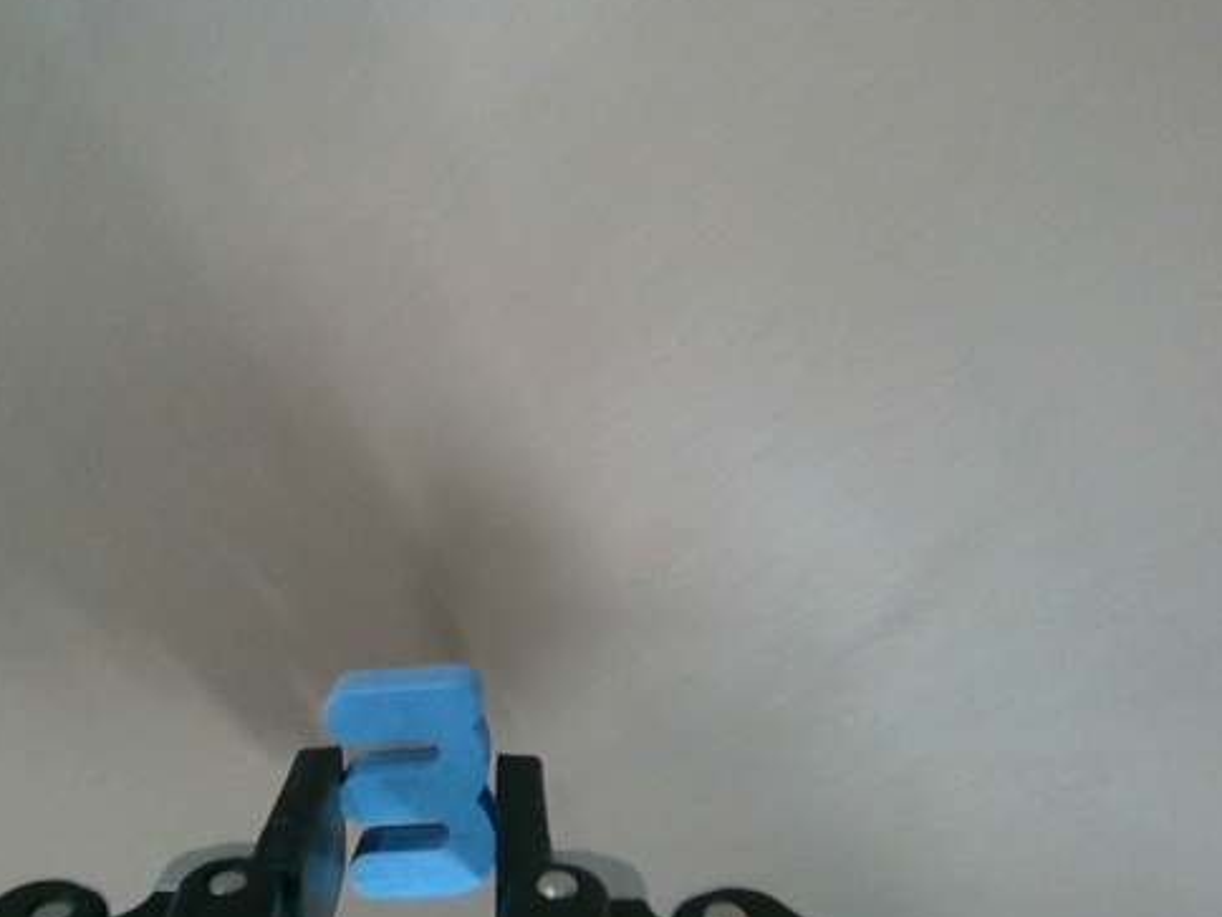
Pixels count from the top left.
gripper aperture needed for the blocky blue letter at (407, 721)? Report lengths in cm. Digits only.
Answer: 2.3
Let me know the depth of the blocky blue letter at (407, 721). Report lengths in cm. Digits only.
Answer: 14.2
